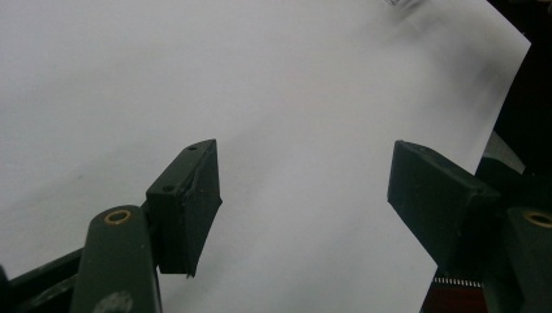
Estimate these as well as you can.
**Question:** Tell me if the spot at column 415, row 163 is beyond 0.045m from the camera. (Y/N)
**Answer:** Y

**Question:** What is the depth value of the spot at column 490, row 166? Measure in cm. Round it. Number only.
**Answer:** 30

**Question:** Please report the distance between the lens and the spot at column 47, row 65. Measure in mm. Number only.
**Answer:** 152

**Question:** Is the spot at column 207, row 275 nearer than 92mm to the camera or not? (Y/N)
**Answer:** N

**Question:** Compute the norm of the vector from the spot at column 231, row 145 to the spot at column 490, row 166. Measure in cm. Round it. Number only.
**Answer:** 29

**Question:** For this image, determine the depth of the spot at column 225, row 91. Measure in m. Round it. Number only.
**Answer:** 0.19

